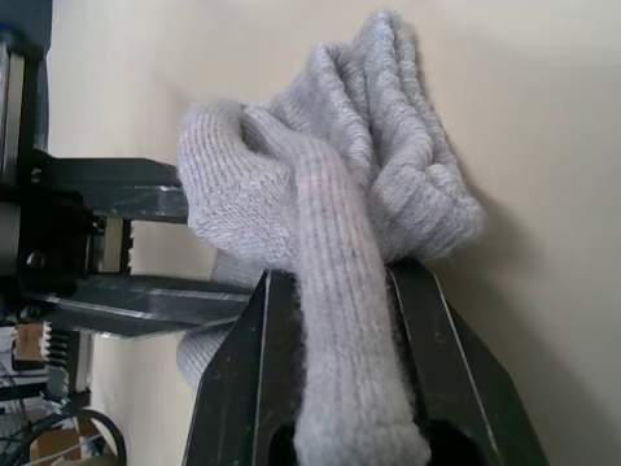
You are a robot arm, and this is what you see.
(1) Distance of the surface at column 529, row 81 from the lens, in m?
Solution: Around 0.088 meters.
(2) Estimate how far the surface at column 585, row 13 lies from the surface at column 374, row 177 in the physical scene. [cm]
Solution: Around 4.3 centimeters.
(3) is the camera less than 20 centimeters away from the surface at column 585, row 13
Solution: Yes.
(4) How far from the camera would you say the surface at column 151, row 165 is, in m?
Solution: Around 0.130 meters.
